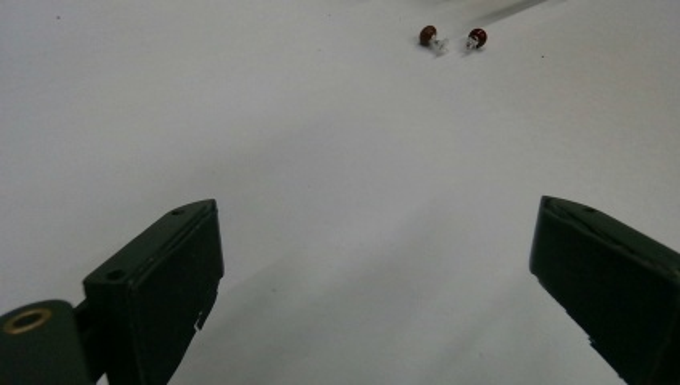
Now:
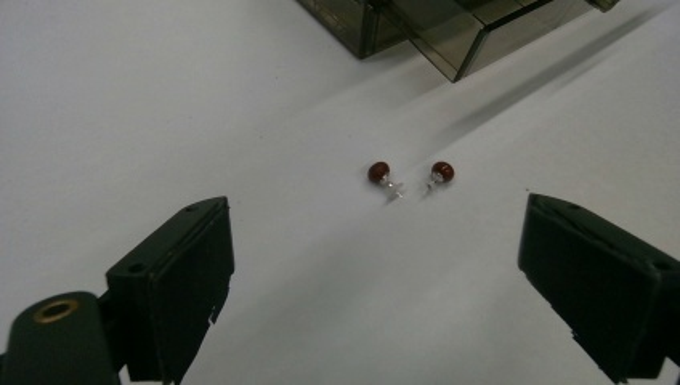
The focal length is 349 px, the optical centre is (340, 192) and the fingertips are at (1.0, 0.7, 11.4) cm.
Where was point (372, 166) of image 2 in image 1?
[423, 29]
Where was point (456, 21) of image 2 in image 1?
out of view
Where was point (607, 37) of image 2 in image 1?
out of view
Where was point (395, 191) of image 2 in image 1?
[441, 48]
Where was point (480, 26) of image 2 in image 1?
out of view
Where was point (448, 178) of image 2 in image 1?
[482, 42]
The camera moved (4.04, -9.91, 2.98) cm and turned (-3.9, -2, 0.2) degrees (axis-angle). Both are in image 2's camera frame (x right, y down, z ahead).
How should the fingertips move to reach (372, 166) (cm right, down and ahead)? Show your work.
In image 1: (423, 29)
Lens distortion: small
With the camera's turn undone = (423, 29) rotated by (3.9, 2, -0.2) degrees = (439, -3)
Parallax in y = -3 - 166 = -169 px
Pixels from centre = -3 - 192 = -195 px
Depth = (focal length · move down - pixels from centre · move ahead) / parallax = (349 · (-9.91) - (-195) · 2.98) / (-169) = (-3458.59 - (-581.1)) / (-169) = -2877.49 / (-169) = 17.0 cm
Right of the camera = (x - centre x) · depth / focal length = (372 - 340) · 17.0 / 349 = 1.6 cm
Down from the camera = (y - centre y) · depth / focal length = (166 - 192) · 17.0 / 349 = -1.3 cm
Offset = (right, down, depth) - fingertips = (1.6, -1.3, 17.0) - (1.0, 0.7, 11.4) = (0.6, -2.0, 5.6) cm
Between the fingers? no
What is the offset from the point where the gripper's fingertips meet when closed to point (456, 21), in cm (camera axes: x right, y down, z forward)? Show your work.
In image 1: out of view, so can't triangulate
Depth ≈ 15.1 cm
Right of the camera = (x - centre x) · depth / focal length = (456 - 340) · 15.1 / 349 = 5.0 cm
Down from the camera = (y - centre y) · depth / focal length = (21 - 192) · 15.1 / 349 = -7.4 cm
Offset = (right, down, depth) - fingertips = (5.0, -7.4, 15.1) - (1.0, 0.7, 11.4) = (4.0, -8.1, 3.7) cm
Between the fingers? no
